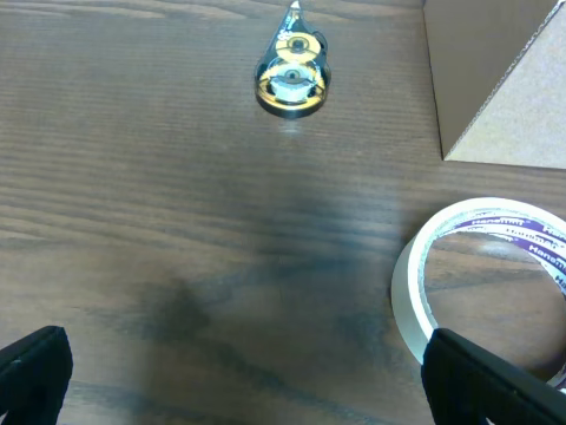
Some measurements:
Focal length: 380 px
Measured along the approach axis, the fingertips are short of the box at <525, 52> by 3.6 in.
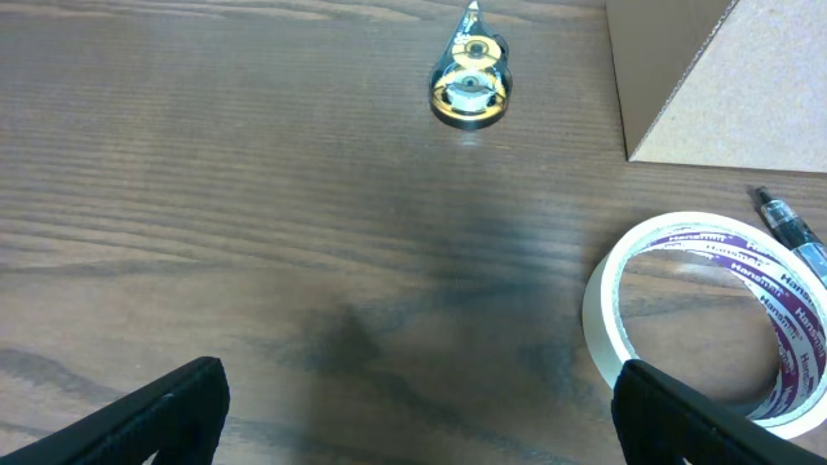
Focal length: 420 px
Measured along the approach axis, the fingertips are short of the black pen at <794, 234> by 4.0 in.
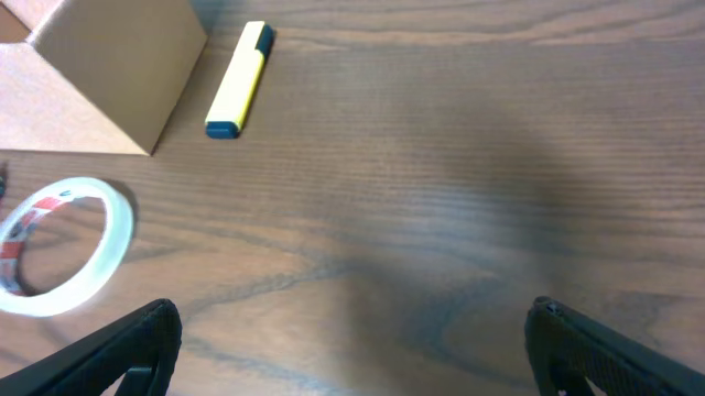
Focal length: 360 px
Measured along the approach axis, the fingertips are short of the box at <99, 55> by 5.9 in.
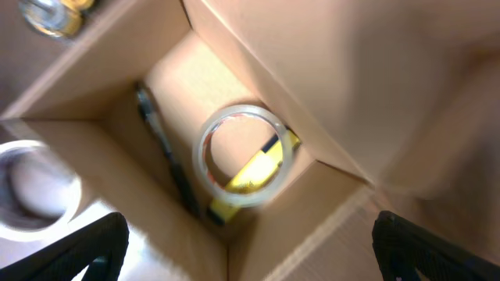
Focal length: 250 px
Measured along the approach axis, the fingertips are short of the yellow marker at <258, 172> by 5.4 in.
